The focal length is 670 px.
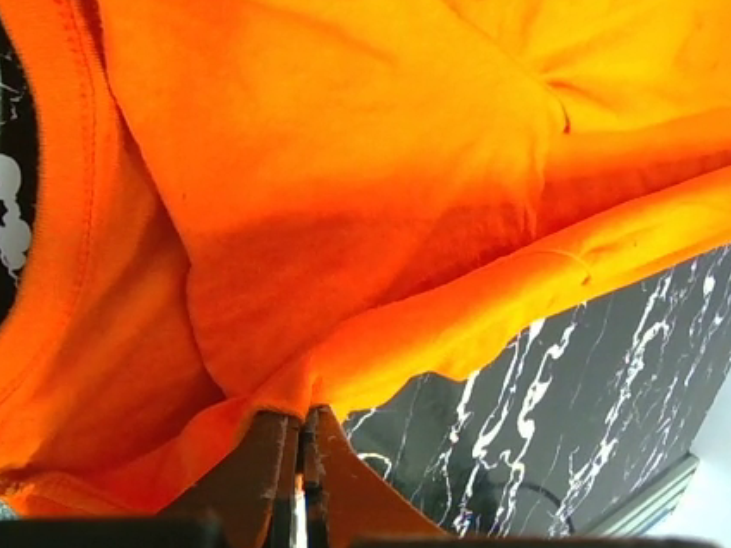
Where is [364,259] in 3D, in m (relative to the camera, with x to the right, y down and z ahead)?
(-0.001, -0.005, 0.227)

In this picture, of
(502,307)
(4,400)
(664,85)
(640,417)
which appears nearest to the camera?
(4,400)

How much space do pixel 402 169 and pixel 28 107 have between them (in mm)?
117

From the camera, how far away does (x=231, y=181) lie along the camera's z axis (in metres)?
0.179

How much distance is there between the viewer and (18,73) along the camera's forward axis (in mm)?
142

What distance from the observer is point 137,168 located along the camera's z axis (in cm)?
16.2

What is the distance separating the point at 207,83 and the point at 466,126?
105 millimetres

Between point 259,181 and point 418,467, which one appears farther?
point 418,467

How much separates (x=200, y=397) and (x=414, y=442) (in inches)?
5.98

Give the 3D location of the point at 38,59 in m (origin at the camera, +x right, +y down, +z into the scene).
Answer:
(-0.068, -0.044, 0.137)

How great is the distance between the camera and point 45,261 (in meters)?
0.153

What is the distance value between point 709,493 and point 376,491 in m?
0.860

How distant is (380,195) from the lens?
0.223 meters

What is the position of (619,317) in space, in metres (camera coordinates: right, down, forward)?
(0.161, 0.029, 0.441)

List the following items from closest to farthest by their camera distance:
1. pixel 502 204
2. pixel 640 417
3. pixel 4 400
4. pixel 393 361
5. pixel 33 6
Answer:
pixel 33 6 → pixel 4 400 → pixel 393 361 → pixel 502 204 → pixel 640 417

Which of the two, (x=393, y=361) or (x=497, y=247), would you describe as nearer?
(x=393, y=361)

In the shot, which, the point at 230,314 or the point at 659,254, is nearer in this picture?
the point at 230,314

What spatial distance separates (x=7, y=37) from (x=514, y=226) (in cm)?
19.9

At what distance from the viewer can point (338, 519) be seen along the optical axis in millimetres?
78

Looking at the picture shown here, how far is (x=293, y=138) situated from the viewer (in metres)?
0.186

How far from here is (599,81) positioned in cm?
28.9

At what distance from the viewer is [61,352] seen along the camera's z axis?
164 mm

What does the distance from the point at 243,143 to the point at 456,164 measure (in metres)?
0.093
